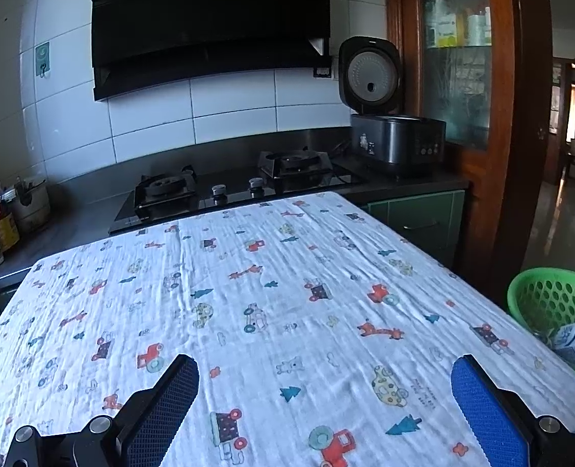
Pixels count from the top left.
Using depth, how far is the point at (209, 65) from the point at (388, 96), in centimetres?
Just about 67 centimetres.

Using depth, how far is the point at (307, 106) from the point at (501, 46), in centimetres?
Just about 78 centimetres.

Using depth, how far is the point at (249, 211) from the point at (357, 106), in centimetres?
Just about 64 centimetres.

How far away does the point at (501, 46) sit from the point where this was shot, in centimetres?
Somewhere near 67 centimetres.

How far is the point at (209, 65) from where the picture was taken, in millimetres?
I'd say 997 millimetres.

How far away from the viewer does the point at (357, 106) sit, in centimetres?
Close to 105 centimetres.

